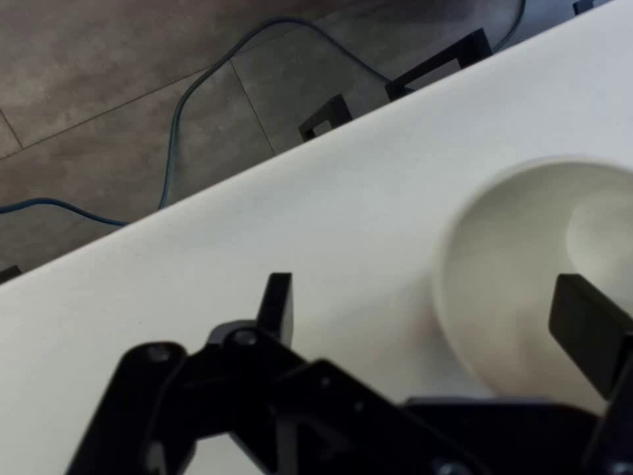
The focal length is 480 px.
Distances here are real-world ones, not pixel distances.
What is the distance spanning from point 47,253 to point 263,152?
19.84 inches

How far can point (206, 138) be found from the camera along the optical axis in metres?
1.04

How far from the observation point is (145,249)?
0.726ft

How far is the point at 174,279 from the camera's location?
225mm

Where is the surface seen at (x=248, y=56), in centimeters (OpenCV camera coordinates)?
(-14.4, -38.4, 103.1)

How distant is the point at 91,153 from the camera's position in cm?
102.3

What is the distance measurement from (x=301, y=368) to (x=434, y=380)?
173 mm

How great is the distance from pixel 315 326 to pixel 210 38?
36.68 inches

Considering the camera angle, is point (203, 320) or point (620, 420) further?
point (203, 320)

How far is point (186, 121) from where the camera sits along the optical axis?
3.395 ft

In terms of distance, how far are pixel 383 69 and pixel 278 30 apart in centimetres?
24.0

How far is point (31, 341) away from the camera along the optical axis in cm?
22.0

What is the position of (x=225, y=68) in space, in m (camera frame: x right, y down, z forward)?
(-0.191, -0.357, 1.029)

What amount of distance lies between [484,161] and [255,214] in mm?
115

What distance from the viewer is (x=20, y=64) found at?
983 mm

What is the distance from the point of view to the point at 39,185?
1.02m

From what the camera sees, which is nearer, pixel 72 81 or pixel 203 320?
pixel 203 320

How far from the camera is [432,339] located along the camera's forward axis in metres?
0.25

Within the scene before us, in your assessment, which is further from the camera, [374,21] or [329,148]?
[374,21]

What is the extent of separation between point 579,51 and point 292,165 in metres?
0.15

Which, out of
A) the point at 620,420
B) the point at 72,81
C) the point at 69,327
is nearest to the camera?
the point at 620,420

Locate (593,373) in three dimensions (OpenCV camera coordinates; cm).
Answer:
(7.7, 3.8, 13.2)

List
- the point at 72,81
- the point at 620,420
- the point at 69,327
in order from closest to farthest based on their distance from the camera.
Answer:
the point at 620,420, the point at 69,327, the point at 72,81
